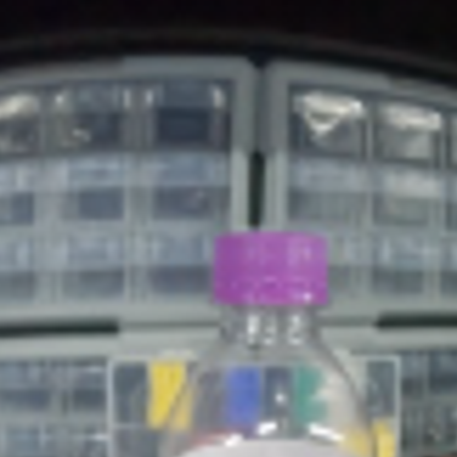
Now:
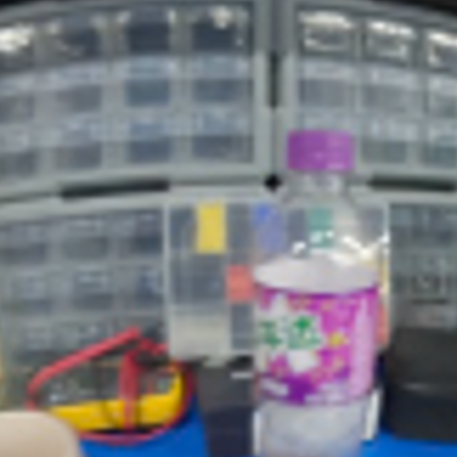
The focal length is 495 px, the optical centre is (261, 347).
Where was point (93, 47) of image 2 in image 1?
[25, 141]
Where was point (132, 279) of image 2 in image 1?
[76, 442]
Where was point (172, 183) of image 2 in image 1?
[121, 326]
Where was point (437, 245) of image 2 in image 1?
[455, 391]
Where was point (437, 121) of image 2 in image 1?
out of view
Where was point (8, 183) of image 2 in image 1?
out of view
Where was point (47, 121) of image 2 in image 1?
out of view
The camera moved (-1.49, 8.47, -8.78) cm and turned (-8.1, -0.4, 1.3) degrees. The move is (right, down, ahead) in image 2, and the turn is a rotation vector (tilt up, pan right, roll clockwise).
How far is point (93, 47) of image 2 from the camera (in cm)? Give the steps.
Same point in image 1: (25, 141)
Lens distortion: too large to triangulate
Estimated depth: about 34.8 cm
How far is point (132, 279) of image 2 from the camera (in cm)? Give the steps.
Same point in image 1: (76, 442)
Lens distortion: too large to triangulate
Estimated depth: about 44.4 cm
